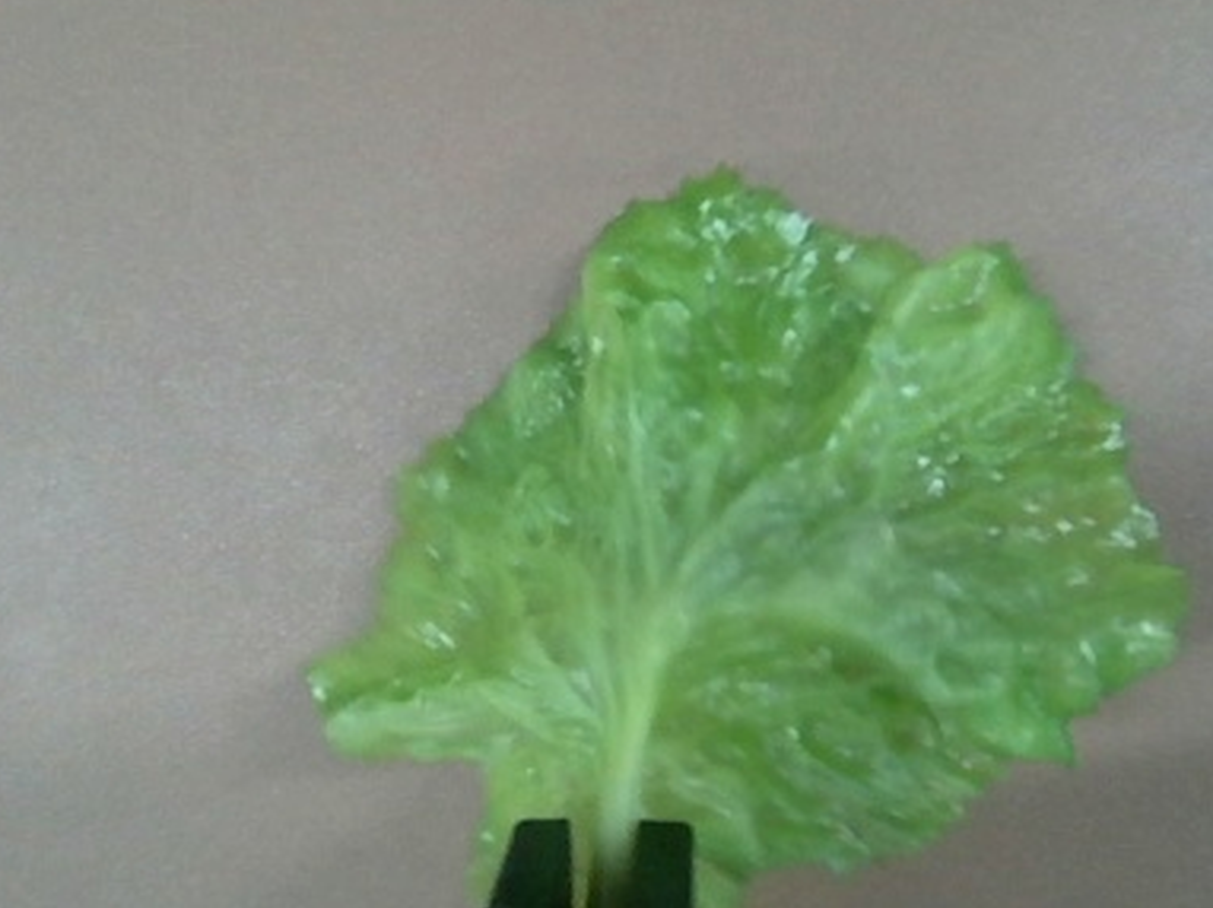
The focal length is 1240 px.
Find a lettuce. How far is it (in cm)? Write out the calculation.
Location: (782, 557)
Edge pixels: (462, 425), (888, 852)
Apparent size = sqrt((888 - 462)^2 + (852 - 425)^2) = 603 px
Physical size ≈ 9.2 cm
Depth = focal length * physical size / apparent size = 1240 * 9.2 / 603 = 18.9 cm
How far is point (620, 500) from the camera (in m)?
0.178
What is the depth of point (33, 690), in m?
0.215
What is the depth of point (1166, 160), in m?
0.208
